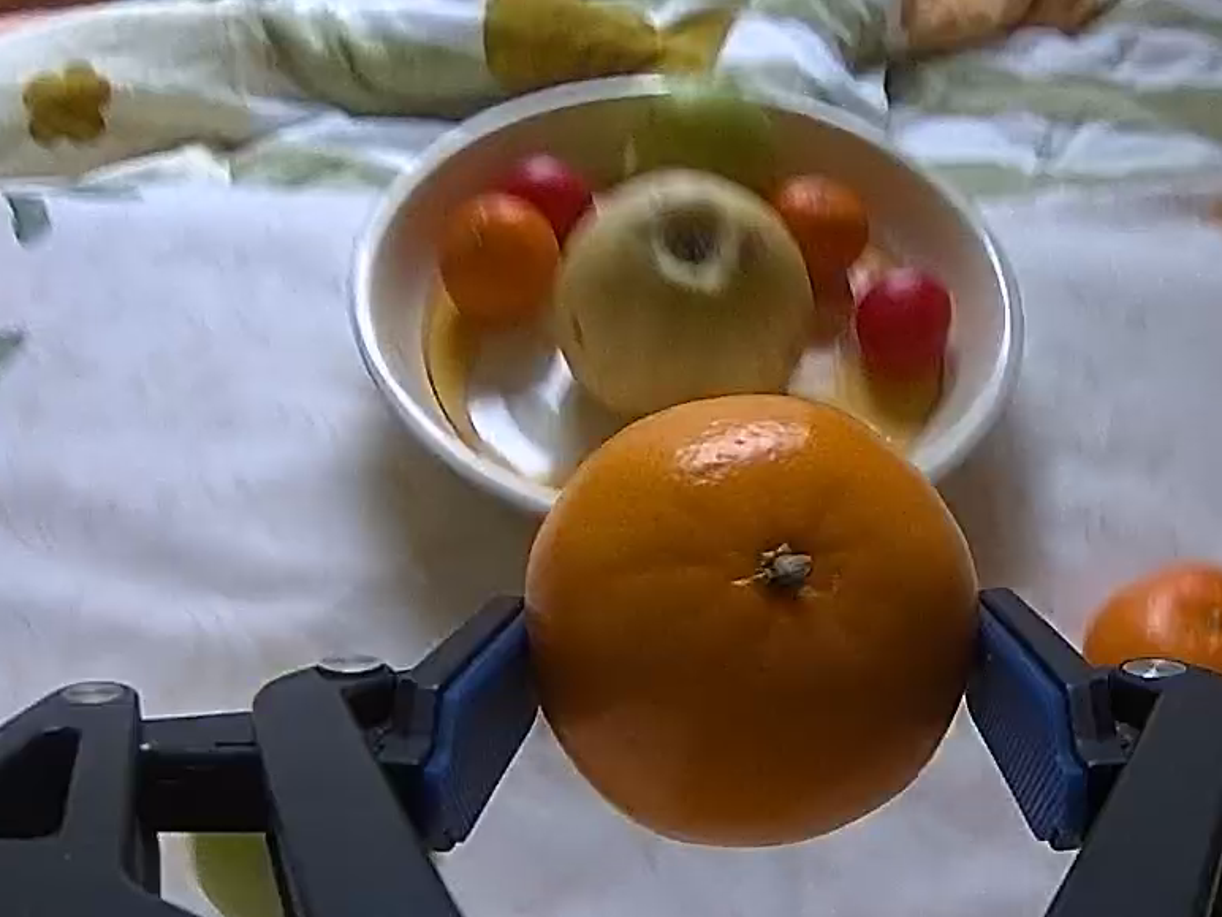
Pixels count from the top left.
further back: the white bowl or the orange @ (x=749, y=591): white bowl
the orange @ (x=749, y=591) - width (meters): 0.05
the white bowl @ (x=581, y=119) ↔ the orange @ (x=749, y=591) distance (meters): 0.30
